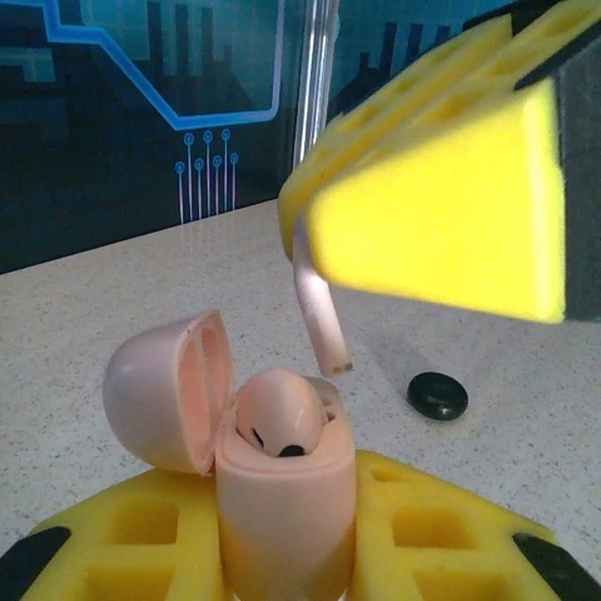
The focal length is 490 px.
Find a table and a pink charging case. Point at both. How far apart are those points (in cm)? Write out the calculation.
Table: pixel (33, 376), depth ≈ 40.9 cm
Pink charging case: pixel (283, 501), depth ≈ 6.0 cm
Offset in the image plane ≈ 21.5 cm
Depth offset = 40.9 − 6.0 = 34.9 cm
Total distance = √(offset in the image plane² + depth offset²) = √(21.5² + 34.9²) = 41.0 cm
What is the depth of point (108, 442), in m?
0.351
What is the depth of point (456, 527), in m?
0.065
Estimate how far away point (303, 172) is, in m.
0.096
